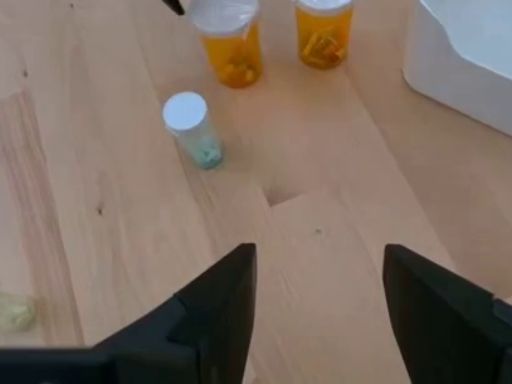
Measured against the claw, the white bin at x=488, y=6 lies right.
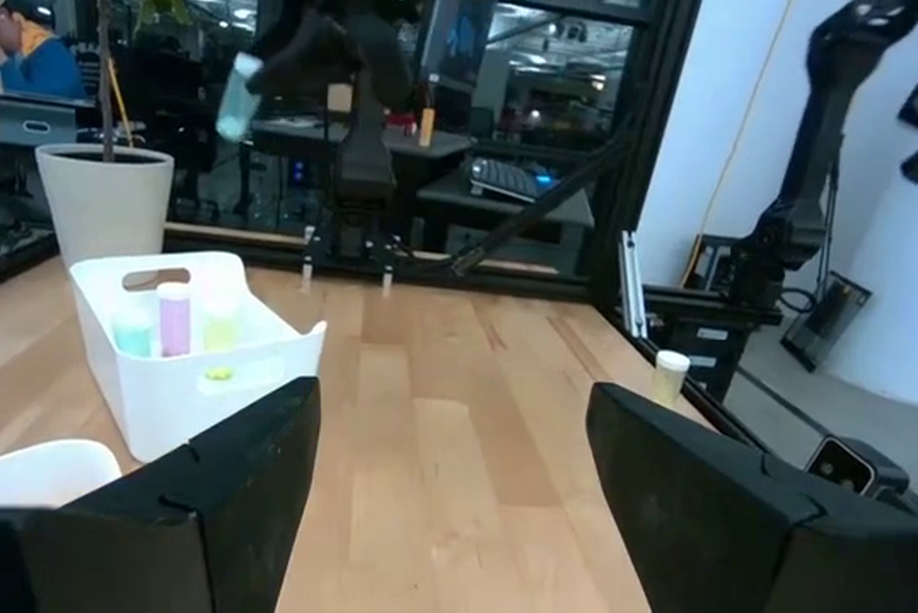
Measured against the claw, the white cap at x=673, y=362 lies right.
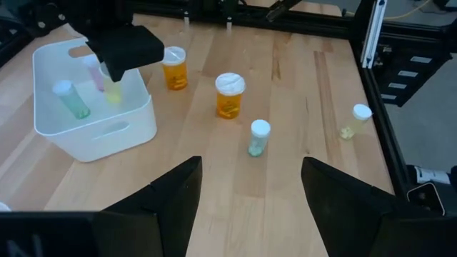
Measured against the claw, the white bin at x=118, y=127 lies left.
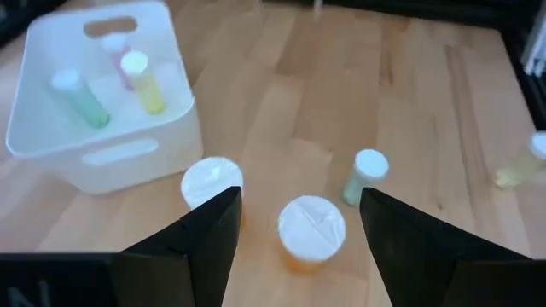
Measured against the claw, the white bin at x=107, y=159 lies left.
